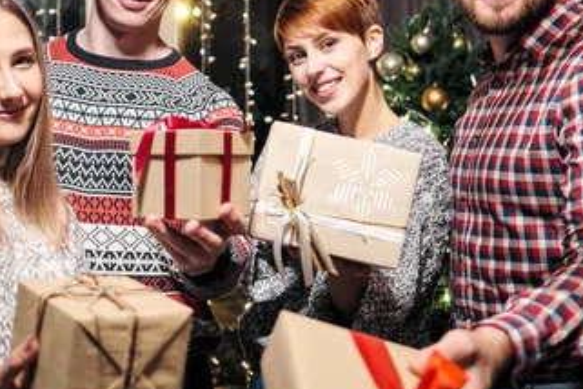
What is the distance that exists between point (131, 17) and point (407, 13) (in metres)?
1.71

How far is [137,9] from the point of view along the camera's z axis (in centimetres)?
203

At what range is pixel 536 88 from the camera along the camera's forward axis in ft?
5.22

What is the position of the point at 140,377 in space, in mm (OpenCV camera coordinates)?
(-204, 247, 1135)

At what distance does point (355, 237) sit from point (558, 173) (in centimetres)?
38

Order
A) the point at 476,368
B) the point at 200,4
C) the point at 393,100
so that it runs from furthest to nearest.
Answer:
the point at 200,4 → the point at 393,100 → the point at 476,368

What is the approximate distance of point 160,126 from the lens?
1527 mm

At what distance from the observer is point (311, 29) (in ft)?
6.88

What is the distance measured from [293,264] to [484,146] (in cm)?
51

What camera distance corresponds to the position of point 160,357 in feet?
3.77

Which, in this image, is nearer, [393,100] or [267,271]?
[267,271]

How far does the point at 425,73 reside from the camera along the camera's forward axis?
272cm

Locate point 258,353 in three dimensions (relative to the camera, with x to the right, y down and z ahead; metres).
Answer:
(-0.08, 0.38, 2.03)

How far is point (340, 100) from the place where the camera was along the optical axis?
82.1 inches

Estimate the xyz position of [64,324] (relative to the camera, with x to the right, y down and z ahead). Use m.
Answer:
(-0.29, 0.17, 1.06)

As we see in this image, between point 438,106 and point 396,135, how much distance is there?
0.70 meters

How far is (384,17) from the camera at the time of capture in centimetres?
349

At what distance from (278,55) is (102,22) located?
1485 mm

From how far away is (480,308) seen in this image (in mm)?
1663

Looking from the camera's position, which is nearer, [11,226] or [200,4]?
[11,226]

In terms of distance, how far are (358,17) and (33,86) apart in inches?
35.2

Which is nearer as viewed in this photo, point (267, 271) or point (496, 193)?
point (496, 193)

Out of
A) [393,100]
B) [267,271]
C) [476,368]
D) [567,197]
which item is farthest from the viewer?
[393,100]
